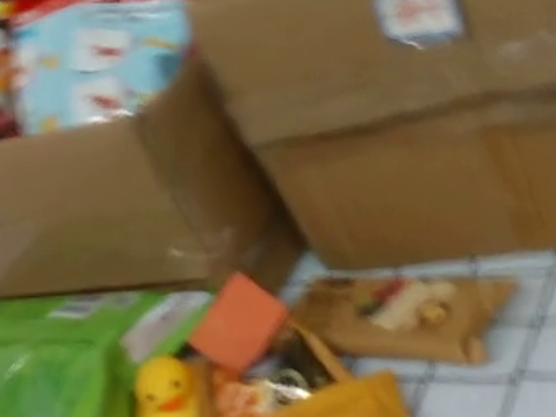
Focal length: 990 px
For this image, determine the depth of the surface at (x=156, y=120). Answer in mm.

Approx. 522 mm.

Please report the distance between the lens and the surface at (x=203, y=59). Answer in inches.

Approx. 20.6 in.

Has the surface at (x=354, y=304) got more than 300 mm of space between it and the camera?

Yep.

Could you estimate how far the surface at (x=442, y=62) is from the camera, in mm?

Approx. 466 mm.

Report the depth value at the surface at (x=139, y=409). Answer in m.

Approx. 0.528 m.

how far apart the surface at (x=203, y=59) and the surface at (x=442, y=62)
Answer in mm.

Approx. 130 mm.

